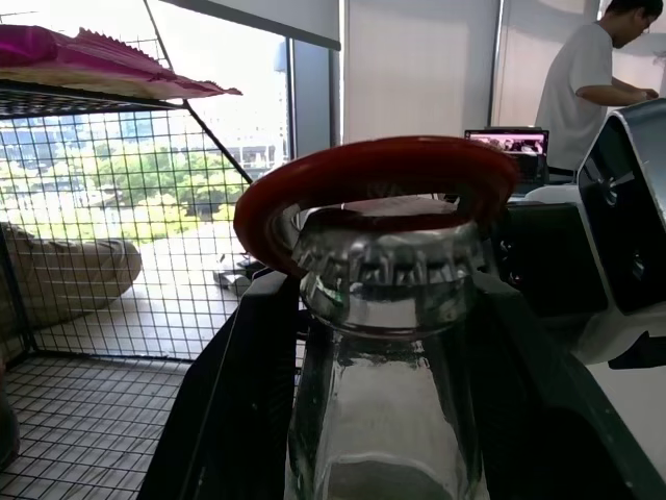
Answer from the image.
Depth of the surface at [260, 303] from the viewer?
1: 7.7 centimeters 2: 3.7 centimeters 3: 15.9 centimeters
1
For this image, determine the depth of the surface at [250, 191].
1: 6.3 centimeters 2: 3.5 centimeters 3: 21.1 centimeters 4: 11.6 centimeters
1
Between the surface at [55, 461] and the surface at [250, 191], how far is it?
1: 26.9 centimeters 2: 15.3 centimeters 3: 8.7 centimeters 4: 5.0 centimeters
1
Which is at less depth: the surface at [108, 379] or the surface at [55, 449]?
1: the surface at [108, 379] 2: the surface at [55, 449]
2
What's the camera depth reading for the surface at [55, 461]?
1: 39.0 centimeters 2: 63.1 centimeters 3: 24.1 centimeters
3
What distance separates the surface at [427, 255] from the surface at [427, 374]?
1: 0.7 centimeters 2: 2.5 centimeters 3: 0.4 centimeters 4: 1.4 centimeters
2
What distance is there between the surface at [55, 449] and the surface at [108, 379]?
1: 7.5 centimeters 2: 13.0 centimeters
1
